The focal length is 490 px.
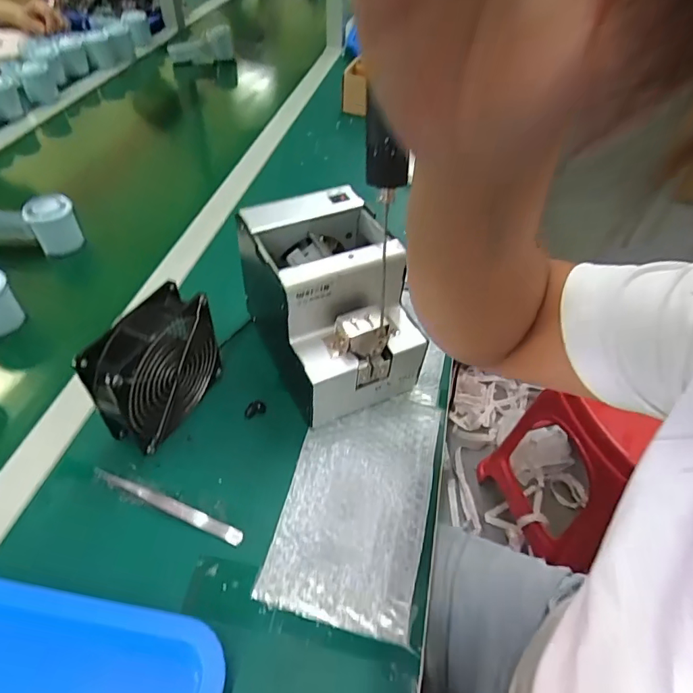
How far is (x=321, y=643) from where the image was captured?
14.21 inches

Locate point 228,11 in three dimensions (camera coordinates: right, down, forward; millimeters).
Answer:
(-505, -1434, 2081)

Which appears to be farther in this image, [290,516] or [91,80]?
[91,80]

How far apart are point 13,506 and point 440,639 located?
17.59 inches

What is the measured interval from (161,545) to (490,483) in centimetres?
97.4

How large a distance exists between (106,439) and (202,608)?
179mm

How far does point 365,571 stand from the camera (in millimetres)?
393

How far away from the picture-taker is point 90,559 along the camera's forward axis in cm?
40.4

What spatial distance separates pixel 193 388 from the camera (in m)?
0.48

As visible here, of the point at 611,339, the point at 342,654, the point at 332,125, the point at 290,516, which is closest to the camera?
the point at 611,339

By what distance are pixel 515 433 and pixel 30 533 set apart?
94.7 centimetres

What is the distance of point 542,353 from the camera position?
0.33 metres

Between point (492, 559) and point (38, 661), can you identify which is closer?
point (38, 661)

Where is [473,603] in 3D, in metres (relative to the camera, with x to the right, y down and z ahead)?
(0.140, 0.285, 0.538)

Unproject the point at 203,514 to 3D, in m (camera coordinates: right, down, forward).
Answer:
(-0.122, 0.144, 0.415)

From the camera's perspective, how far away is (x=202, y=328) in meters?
0.46

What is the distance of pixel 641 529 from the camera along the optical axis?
31.8 cm

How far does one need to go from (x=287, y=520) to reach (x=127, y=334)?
0.21 meters

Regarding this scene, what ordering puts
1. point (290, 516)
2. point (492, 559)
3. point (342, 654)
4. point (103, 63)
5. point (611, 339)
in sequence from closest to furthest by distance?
1. point (611, 339)
2. point (342, 654)
3. point (290, 516)
4. point (492, 559)
5. point (103, 63)

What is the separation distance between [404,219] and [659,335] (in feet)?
0.78

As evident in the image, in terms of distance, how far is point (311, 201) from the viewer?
19.34 inches

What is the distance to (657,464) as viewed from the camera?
0.985 feet

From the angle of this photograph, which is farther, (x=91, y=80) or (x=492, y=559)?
(x=91, y=80)
